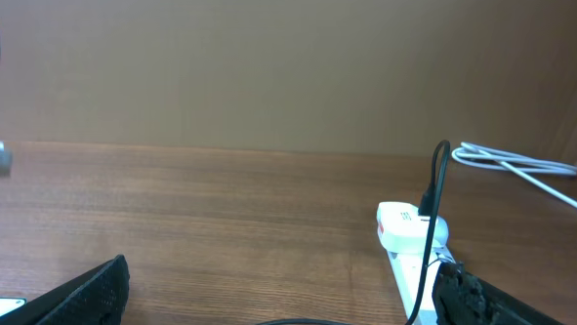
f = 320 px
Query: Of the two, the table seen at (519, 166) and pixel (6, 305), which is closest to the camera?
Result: Closer: pixel (6, 305)
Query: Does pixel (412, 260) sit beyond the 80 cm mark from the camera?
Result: no
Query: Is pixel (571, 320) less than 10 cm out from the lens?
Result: no
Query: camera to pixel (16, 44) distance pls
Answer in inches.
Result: 22 in from the camera.
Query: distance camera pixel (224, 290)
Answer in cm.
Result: Looks like 32 cm.
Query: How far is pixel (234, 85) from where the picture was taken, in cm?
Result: Close to 59 cm.
